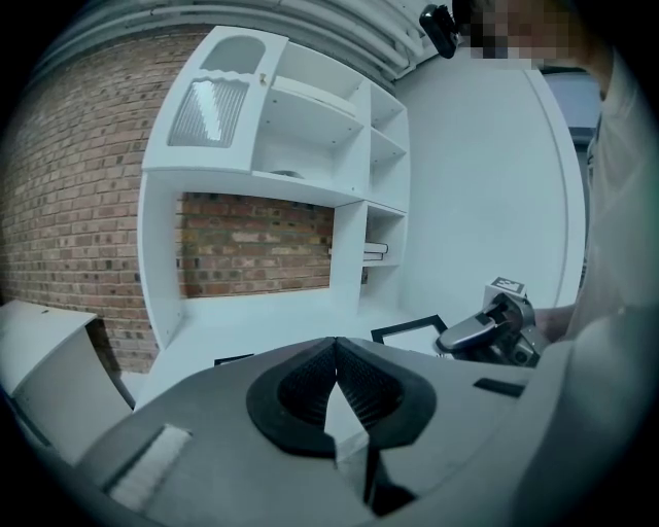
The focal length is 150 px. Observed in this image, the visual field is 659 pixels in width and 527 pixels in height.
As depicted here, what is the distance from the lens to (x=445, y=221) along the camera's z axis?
616 mm

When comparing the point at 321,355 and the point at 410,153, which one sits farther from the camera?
the point at 410,153

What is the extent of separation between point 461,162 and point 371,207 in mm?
497

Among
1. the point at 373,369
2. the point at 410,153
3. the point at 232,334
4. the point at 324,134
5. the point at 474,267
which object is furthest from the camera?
the point at 410,153

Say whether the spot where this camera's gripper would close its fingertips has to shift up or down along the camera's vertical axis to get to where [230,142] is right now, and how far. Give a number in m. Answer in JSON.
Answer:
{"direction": "up", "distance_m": 0.367}

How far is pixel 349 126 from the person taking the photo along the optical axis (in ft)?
1.73

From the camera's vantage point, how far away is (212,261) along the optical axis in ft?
1.94

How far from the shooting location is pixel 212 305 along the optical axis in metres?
0.55

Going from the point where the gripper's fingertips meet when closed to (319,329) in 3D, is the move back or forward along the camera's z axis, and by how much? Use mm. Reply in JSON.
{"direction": "forward", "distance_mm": 456}

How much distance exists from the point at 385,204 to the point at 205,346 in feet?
2.80

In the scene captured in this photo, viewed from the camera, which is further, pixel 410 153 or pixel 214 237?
pixel 410 153

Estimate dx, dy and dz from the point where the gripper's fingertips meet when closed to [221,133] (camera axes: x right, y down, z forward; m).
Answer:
(-0.303, -0.397, 0.182)

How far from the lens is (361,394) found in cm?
7.5

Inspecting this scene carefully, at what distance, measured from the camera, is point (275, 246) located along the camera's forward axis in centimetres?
72.9

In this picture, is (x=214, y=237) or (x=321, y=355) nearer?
(x=321, y=355)

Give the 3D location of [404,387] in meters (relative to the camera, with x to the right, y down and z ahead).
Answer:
(0.029, 0.050, 0.049)

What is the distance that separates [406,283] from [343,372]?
776 mm

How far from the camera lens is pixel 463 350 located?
144 millimetres

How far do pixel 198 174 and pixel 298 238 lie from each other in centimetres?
51.9

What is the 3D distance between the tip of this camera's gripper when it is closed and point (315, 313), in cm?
62.6

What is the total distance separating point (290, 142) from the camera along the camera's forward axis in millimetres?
608

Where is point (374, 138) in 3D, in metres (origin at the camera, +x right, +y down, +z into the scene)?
(0.191, -0.564, 0.591)

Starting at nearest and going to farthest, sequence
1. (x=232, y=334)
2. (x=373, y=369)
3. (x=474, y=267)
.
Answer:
(x=373, y=369)
(x=232, y=334)
(x=474, y=267)

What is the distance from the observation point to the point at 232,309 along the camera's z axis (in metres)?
0.59

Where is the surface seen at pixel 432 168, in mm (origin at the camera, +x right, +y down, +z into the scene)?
(500, -467, 630)

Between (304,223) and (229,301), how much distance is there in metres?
0.51

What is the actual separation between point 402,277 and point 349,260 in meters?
0.33
